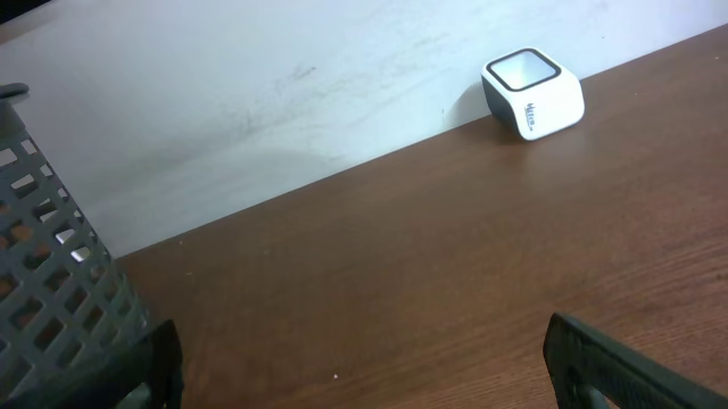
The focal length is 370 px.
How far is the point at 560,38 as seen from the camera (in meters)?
0.557

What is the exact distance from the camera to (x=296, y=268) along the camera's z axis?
0.443m

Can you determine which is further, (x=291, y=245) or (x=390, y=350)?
(x=291, y=245)

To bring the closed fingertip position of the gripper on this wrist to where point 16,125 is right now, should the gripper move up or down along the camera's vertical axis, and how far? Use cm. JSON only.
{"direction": "up", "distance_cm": 10.9}

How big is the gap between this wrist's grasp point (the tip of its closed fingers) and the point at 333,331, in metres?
0.256

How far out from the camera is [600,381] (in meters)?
0.073

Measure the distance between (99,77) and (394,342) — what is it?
0.575 meters

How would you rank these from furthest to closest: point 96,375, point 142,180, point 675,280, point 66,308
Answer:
1. point 142,180
2. point 66,308
3. point 675,280
4. point 96,375

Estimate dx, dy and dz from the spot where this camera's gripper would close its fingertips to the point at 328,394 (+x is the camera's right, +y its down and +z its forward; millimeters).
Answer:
(-28, 113, 188)

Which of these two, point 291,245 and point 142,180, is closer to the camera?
point 291,245

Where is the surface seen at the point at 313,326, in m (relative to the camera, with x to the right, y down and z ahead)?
(-0.050, 0.116, 0.351)

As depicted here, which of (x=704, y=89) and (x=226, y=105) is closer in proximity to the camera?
(x=704, y=89)

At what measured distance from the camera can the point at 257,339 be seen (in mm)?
365

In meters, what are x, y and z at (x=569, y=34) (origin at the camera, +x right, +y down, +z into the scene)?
(0.309, -0.259, 0.555)

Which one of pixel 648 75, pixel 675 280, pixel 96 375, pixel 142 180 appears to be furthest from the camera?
pixel 142 180

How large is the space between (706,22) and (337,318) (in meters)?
0.702

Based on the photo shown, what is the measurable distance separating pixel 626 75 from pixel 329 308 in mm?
549

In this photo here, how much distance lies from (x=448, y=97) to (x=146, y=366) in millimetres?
581

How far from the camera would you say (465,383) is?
0.251 meters

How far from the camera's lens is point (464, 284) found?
1.068 feet

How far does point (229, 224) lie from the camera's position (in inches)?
24.94

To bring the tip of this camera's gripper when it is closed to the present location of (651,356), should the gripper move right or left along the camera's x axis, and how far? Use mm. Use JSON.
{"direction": "right", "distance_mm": 175}

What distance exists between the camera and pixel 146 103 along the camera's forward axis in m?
0.568

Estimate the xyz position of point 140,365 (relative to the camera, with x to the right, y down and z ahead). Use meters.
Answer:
(-0.049, 0.035, 0.079)

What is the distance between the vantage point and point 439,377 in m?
0.262

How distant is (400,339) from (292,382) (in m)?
0.097

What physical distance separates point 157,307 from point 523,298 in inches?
17.78
